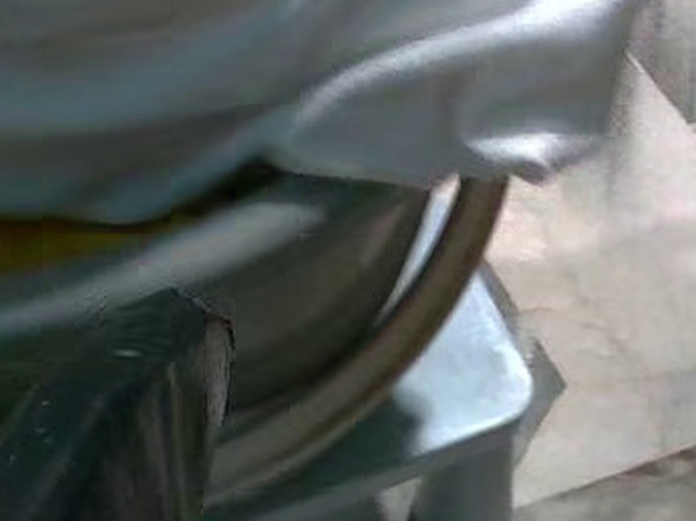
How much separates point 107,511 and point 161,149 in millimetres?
109

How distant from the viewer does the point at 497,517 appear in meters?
0.62

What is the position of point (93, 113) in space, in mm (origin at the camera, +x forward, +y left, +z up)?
(155, 45, 26)

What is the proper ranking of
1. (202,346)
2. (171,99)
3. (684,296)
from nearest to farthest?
(202,346) → (171,99) → (684,296)

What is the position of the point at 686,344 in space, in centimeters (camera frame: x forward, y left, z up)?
(76.4, -32.9, -8.1)

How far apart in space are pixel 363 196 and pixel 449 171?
19 millimetres

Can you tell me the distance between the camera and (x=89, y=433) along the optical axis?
0.220 feet

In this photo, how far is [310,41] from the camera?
150 mm

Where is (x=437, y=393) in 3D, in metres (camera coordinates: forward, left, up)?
(0.441, -0.049, -0.072)

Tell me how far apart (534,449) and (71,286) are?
611 mm

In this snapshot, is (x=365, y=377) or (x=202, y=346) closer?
(x=202, y=346)

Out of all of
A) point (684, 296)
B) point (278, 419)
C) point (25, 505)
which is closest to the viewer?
point (25, 505)

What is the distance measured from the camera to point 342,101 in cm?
15.6

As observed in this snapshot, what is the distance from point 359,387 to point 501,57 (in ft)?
0.56

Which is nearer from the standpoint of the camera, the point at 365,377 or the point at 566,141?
the point at 566,141

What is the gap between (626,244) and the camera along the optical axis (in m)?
0.82

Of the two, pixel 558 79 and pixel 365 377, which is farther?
pixel 365 377

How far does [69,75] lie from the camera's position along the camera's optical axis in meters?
0.15

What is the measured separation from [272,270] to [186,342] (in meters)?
0.09

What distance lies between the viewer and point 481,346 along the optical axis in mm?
454

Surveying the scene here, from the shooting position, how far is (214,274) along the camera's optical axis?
165 millimetres

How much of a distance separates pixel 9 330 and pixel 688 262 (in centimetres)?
76.8

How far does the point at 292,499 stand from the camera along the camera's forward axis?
1.383 feet
